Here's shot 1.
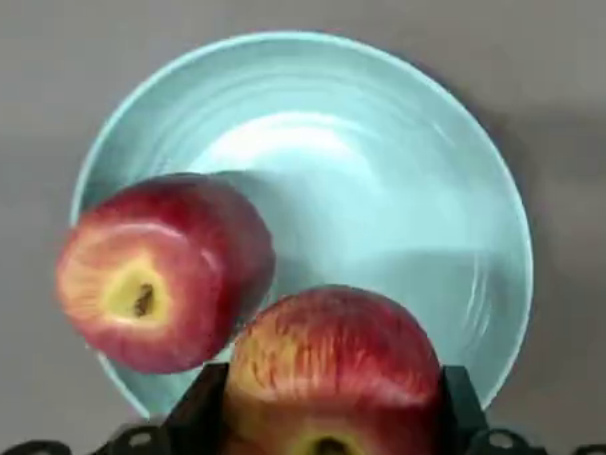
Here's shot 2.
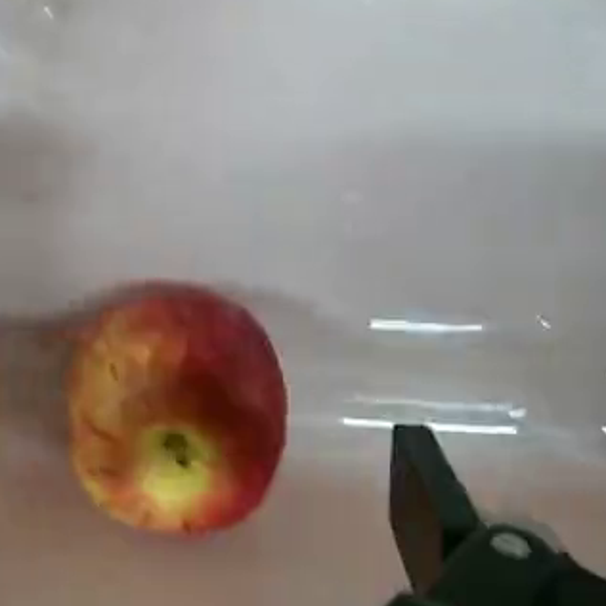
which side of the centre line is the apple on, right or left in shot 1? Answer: left
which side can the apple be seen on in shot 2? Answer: left
